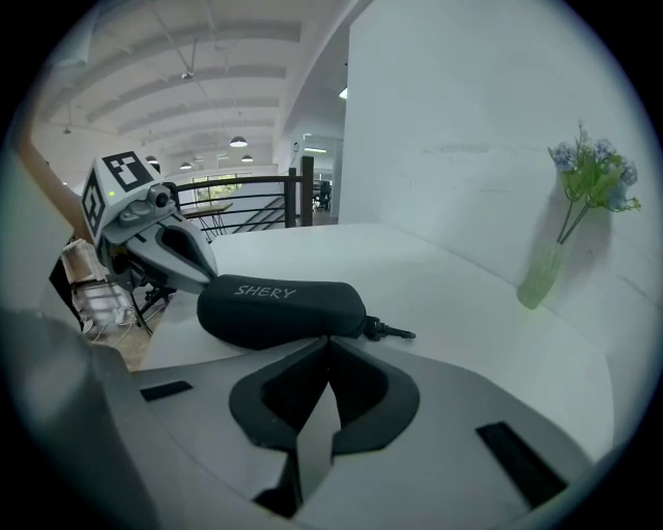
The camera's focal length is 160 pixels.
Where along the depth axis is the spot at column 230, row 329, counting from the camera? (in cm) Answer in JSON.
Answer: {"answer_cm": 11.6}
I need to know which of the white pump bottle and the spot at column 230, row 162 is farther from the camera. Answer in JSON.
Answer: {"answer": null}
